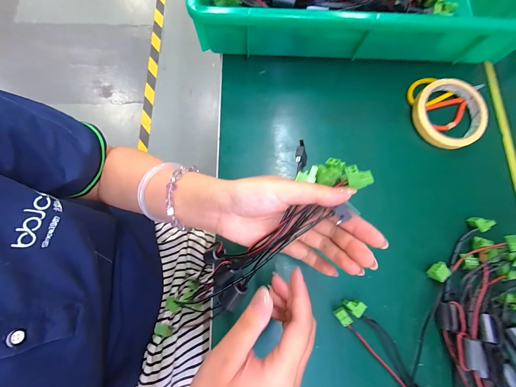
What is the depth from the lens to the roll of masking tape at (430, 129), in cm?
32.2
